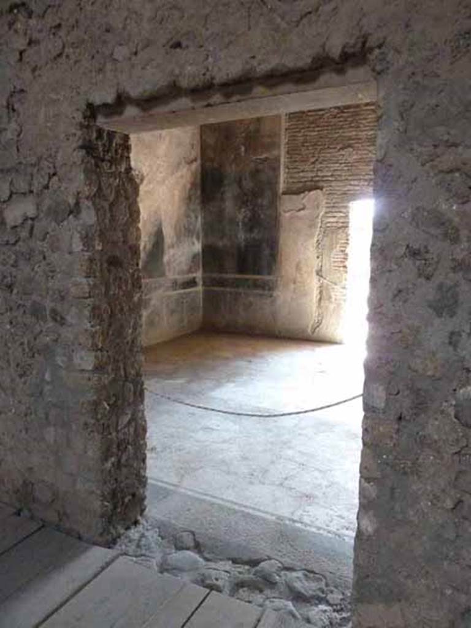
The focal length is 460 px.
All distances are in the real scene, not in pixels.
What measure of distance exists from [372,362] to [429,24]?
2.95 ft

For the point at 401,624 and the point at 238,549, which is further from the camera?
the point at 238,549

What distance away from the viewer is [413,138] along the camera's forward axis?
121cm

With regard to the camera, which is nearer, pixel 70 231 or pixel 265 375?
pixel 70 231

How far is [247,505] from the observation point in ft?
7.75

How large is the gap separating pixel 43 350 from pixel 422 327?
1537 mm

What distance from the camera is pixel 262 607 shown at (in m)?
1.66

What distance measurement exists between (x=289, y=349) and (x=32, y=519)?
4329 mm

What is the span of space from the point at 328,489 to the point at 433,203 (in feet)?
6.05

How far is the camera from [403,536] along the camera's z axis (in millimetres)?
1370

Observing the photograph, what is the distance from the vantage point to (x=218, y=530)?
2.13 meters

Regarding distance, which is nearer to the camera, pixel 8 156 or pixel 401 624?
pixel 401 624

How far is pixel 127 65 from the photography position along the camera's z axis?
5.27ft

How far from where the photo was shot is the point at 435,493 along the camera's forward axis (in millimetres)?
1299

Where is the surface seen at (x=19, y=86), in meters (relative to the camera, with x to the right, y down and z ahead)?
(-0.87, -0.92, 1.85)

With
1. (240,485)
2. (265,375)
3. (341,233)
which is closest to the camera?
(240,485)

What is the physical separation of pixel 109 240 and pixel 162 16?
824mm

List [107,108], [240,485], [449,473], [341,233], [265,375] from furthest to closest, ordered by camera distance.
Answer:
[341,233] → [265,375] → [240,485] → [107,108] → [449,473]

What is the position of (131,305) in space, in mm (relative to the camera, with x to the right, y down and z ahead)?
(-466, -37, 2049)

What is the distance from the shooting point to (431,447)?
129cm

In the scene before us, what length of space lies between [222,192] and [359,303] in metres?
2.65

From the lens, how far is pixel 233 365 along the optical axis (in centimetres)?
521

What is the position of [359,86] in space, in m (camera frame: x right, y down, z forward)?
(0.37, -0.67, 1.35)
